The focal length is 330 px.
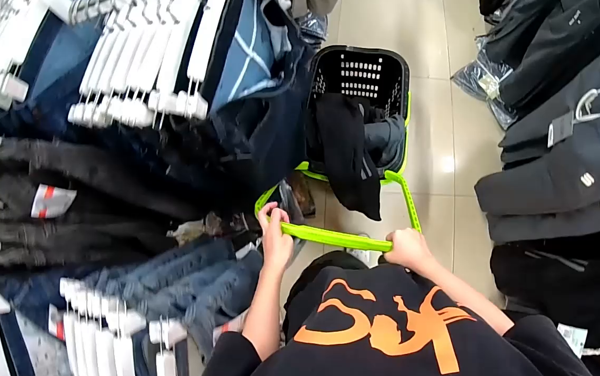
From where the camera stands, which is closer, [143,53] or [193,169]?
[143,53]

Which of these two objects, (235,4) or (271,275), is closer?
(235,4)

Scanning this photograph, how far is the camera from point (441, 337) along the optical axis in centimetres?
25.8

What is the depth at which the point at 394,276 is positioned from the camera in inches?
19.54

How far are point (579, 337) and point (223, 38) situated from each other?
3.398 ft

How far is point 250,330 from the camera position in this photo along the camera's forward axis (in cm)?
47.4

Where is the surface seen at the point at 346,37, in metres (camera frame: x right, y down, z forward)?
(0.216, -0.792, 1.563)

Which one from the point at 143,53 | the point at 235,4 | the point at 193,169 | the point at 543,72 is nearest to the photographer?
the point at 143,53

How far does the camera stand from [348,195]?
3.437ft

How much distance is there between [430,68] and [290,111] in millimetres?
1110

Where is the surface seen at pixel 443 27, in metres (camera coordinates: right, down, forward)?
(0.753, -0.901, 1.502)

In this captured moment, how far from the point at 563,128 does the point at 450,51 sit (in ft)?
3.419

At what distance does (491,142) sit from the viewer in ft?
4.263

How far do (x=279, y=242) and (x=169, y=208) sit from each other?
0.889 ft

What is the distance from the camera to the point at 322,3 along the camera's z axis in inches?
37.64

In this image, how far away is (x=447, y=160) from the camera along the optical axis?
139.0cm

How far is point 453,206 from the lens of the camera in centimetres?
138.4

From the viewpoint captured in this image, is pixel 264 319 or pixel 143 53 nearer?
pixel 143 53

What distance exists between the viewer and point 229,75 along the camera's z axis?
1.611 ft

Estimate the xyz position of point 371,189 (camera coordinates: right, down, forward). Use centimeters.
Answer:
(23.0, 0.4, 102.0)

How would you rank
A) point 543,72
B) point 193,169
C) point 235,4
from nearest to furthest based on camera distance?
1. point 235,4
2. point 193,169
3. point 543,72

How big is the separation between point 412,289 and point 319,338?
0.236 metres

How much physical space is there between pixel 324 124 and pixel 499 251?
89.7 centimetres
